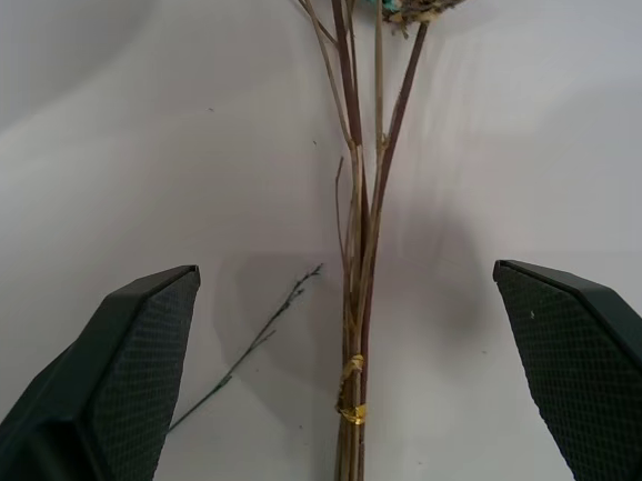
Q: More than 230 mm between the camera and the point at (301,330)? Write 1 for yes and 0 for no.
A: 0
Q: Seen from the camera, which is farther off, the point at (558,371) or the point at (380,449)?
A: point at (380,449)
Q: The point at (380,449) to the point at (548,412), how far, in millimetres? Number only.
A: 44
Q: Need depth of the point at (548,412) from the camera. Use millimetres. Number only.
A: 83
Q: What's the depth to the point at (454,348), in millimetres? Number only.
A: 114
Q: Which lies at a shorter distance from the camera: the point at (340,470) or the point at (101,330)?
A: point at (101,330)
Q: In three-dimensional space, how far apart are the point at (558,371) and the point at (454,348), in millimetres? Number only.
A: 36
